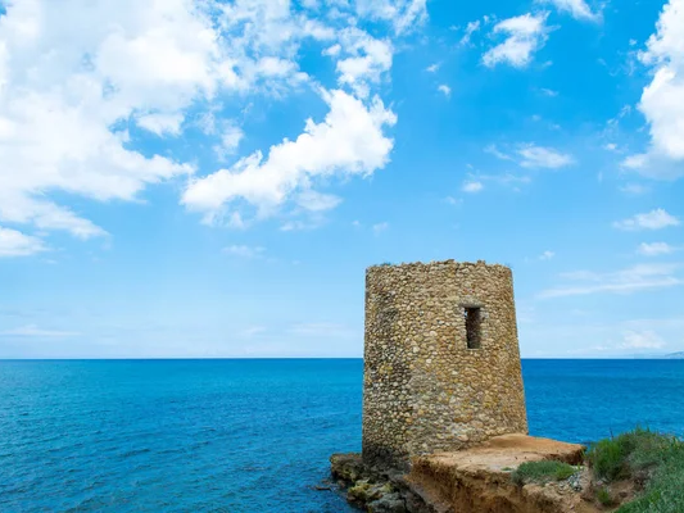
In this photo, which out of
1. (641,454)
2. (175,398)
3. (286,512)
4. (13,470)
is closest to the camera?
(641,454)

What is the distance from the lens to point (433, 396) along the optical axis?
14.6 meters

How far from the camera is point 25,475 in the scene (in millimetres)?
20196

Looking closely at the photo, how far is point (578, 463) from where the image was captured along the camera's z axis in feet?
41.0

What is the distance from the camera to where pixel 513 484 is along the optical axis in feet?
33.8

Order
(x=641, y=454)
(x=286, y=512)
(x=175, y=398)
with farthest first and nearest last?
(x=175, y=398)
(x=286, y=512)
(x=641, y=454)

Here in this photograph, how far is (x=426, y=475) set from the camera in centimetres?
1351

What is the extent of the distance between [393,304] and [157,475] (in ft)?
41.3

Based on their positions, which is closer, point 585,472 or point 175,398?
point 585,472

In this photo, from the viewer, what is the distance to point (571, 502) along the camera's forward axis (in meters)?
8.87

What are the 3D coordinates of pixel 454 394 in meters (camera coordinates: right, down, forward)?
(3.31, 4.07, 14.53)

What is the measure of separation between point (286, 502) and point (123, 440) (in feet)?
53.7

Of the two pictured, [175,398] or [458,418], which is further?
[175,398]

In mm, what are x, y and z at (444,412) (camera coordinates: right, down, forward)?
(2989, 4559, 14419)

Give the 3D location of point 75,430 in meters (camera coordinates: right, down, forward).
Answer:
(-17.37, 11.37, 31.97)

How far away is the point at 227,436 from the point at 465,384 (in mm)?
18965

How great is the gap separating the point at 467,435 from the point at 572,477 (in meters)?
4.79

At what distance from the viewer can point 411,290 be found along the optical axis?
15.4m

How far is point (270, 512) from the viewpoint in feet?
50.7

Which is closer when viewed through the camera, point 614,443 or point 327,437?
point 614,443

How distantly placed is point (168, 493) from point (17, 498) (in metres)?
5.21

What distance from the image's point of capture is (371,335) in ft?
53.5

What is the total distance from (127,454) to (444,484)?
1826cm
